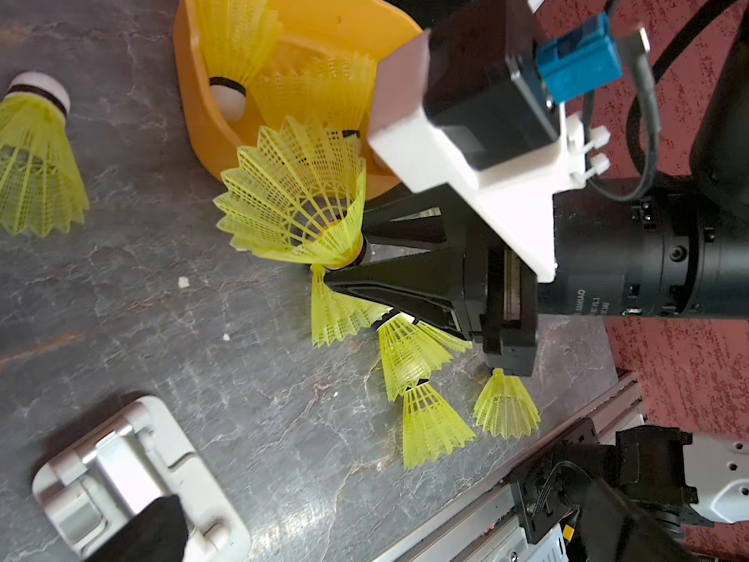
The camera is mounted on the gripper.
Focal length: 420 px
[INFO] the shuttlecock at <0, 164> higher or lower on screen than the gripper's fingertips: higher
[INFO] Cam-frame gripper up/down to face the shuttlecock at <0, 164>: up
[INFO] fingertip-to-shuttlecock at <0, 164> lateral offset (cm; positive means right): -20.6
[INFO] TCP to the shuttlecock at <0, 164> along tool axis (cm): 16.2
